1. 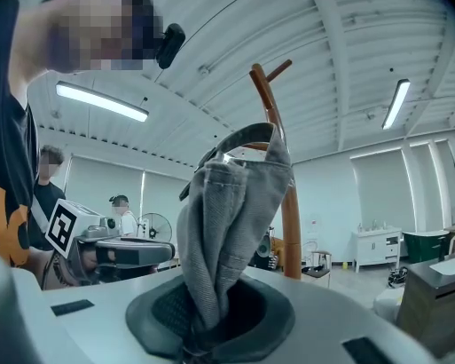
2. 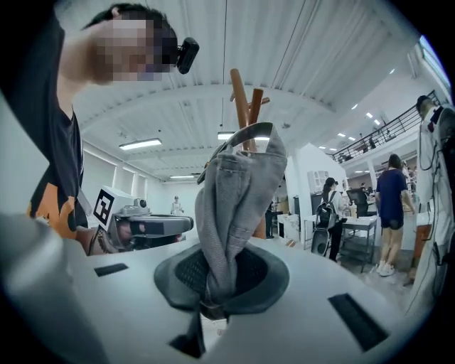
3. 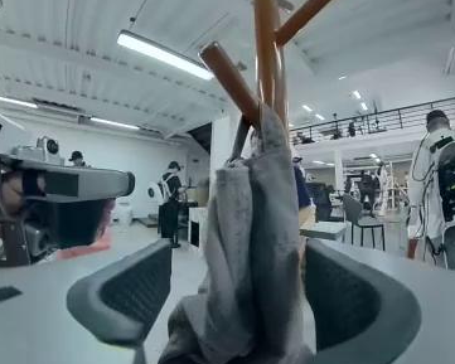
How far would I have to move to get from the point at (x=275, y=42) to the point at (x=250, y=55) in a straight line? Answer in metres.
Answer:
2.66 m
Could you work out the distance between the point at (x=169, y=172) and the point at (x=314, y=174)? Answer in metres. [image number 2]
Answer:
I get 5.64 m.
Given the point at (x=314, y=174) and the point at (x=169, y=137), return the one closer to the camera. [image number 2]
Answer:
The point at (x=169, y=137), I think.
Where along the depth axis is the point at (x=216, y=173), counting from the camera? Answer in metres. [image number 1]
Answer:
That's 0.07 m.
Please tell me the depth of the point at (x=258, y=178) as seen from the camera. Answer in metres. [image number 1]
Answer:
About 0.08 m.
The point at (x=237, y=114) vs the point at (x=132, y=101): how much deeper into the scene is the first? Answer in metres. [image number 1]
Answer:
The point at (x=237, y=114) sits 0.81 m further back.
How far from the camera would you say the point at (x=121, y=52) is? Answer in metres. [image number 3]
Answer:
It's 2.15 m away.
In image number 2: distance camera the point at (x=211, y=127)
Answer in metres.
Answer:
Estimated at 2.47 m.
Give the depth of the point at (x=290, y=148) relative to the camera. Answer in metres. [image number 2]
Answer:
The point at (x=290, y=148) sits about 3.10 m away.
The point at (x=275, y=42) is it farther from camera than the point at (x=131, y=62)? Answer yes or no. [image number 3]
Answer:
No
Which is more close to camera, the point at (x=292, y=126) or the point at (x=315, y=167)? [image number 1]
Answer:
The point at (x=292, y=126) sits closer.
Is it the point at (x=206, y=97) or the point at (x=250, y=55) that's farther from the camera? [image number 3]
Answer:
The point at (x=206, y=97) is the farther one.
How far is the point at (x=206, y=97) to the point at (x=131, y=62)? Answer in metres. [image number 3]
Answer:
It's about 1.54 m.
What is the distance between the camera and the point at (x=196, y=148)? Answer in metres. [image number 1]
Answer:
Roughly 3.29 m.
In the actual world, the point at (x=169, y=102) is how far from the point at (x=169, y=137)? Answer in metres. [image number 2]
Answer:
1.21 m
